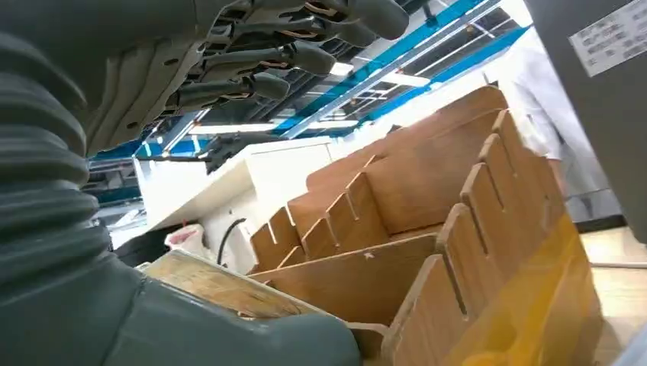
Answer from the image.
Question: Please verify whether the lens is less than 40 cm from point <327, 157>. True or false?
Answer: false

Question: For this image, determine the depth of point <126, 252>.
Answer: 102.9 cm

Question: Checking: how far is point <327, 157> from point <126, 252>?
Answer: 78.3 cm

